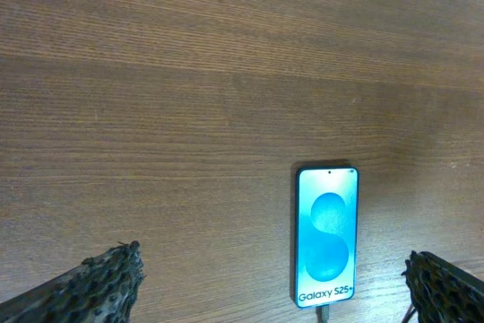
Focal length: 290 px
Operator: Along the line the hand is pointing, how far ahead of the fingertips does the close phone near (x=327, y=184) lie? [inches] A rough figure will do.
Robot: Close to 8 in.
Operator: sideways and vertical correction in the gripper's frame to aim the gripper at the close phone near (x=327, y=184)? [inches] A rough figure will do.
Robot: Aligning the claw with the close phone near (x=327, y=184) in the gripper's frame takes 2 in right and 4 in down.
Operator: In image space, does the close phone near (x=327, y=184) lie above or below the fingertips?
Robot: The close phone near (x=327, y=184) appears above the fingertips in the picture.
